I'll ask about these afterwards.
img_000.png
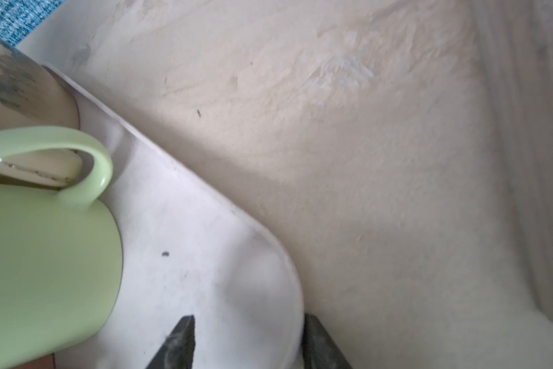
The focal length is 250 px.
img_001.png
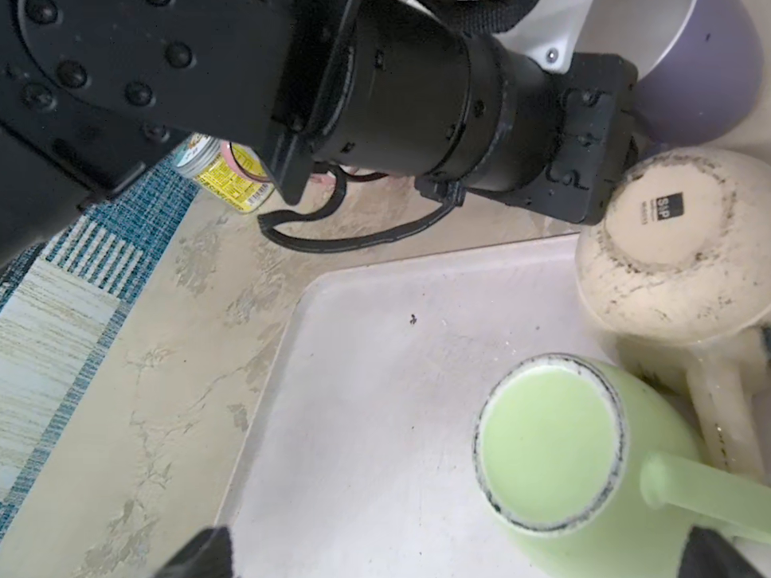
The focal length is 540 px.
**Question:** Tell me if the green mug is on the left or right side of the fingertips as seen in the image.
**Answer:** right

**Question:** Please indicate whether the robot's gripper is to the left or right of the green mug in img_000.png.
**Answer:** right

